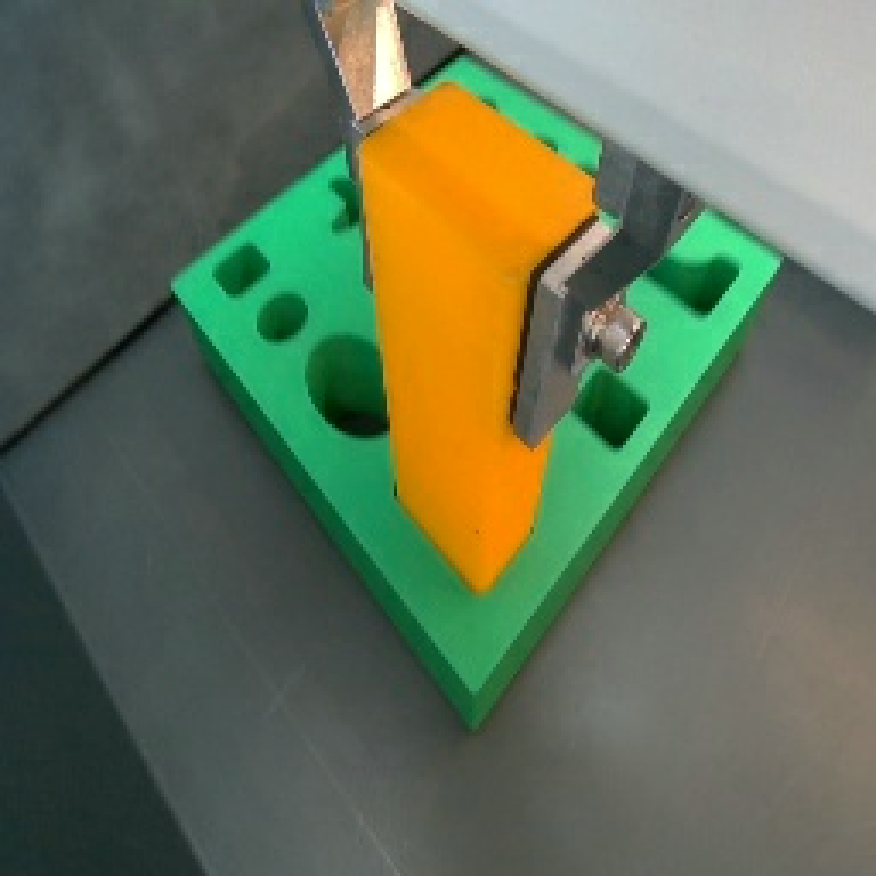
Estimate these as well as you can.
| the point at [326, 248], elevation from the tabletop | 4.4 cm |
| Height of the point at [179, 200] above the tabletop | 3.1 cm |
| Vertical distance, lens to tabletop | 24.4 cm |
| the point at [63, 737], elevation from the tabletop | 1.8 cm |
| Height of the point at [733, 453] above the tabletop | 0.0 cm |
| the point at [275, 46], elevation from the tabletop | 5.7 cm |
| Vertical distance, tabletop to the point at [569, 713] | 0.0 cm |
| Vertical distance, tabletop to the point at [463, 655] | 4.6 cm |
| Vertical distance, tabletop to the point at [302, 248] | 4.4 cm |
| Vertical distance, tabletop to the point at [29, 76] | 9.4 cm |
